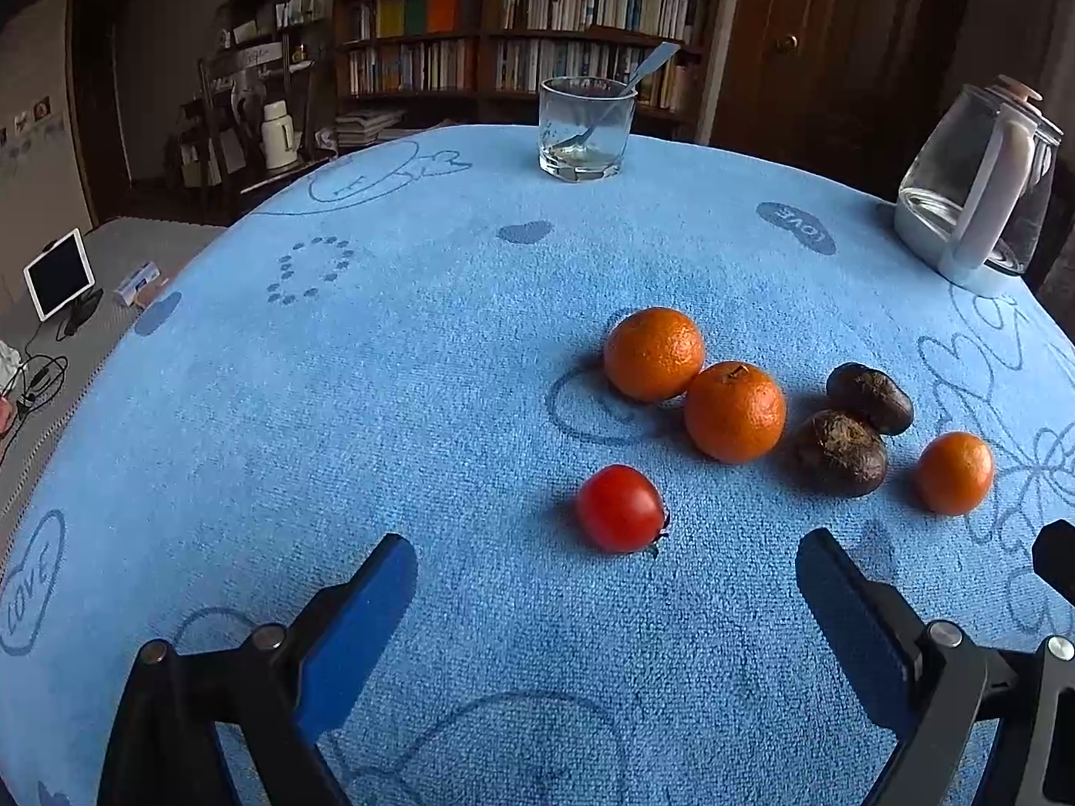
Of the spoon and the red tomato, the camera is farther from the spoon.
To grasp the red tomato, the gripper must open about 2.6 cm.
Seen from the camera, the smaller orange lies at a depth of 15.5 cm.
